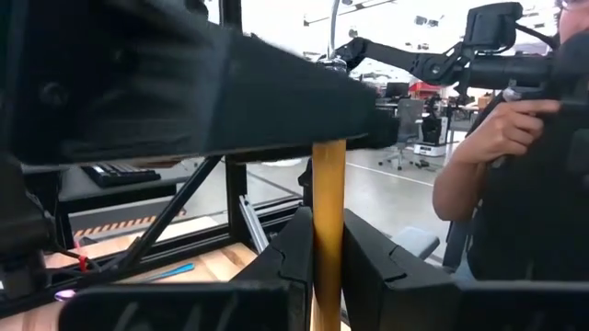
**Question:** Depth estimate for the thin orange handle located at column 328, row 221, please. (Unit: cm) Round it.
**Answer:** 9 cm

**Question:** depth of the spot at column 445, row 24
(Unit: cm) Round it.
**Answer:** 415 cm

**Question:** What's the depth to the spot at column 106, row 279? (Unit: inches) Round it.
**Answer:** 20 in

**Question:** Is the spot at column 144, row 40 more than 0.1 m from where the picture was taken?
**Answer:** nope

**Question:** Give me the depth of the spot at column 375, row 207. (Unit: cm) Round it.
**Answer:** 325 cm

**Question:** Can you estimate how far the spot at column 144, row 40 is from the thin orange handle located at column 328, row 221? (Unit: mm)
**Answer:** 63 mm

